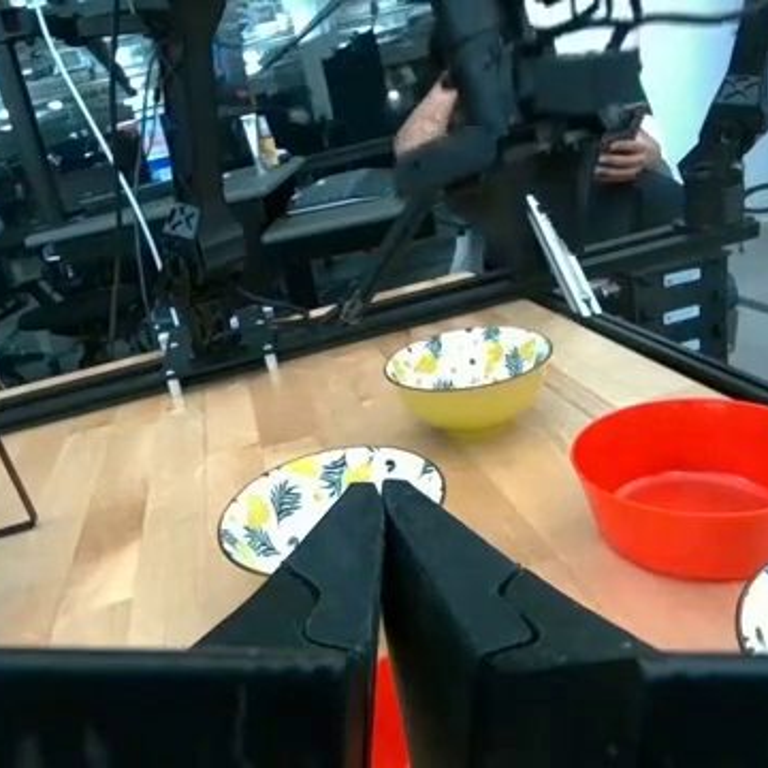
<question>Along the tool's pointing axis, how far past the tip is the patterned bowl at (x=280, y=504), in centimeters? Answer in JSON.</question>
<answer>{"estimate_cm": 25.9}</answer>
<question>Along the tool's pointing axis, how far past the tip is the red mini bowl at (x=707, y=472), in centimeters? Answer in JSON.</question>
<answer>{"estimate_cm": 25.9}</answer>
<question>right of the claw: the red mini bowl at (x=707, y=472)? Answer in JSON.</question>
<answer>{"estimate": true}</answer>
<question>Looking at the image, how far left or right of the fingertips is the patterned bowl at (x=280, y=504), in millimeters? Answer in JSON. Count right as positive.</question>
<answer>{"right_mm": -32}</answer>
